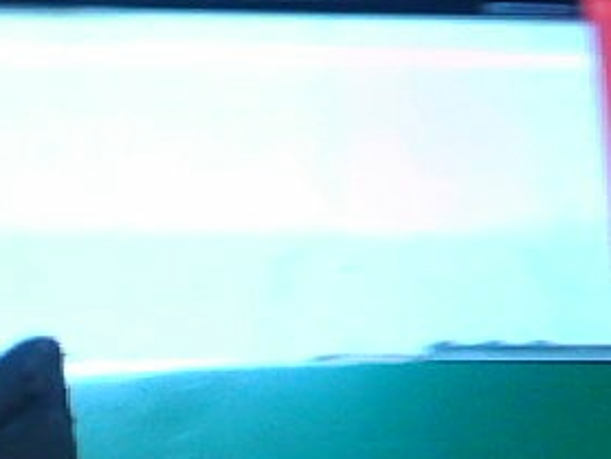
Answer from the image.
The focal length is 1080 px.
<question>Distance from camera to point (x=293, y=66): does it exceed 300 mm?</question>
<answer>yes</answer>
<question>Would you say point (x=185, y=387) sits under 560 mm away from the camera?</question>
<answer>yes</answer>
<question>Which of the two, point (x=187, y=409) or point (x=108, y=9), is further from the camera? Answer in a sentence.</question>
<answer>Point (x=108, y=9) is the more distant one.</answer>
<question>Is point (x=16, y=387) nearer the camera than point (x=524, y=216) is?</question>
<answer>yes</answer>
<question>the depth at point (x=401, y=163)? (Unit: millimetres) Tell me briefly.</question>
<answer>Maybe 423 mm.</answer>
